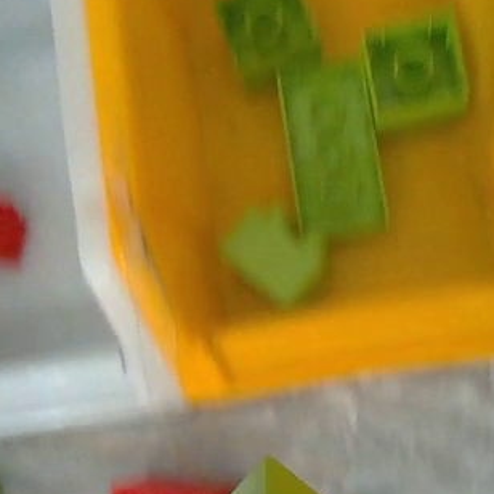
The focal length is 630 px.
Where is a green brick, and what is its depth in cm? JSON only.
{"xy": [417, 69], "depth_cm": 21.4}
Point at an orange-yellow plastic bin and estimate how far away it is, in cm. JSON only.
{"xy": [453, 295], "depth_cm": 18.4}
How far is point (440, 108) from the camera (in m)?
0.21
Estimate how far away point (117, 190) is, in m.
0.17
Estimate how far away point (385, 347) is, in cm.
19.4
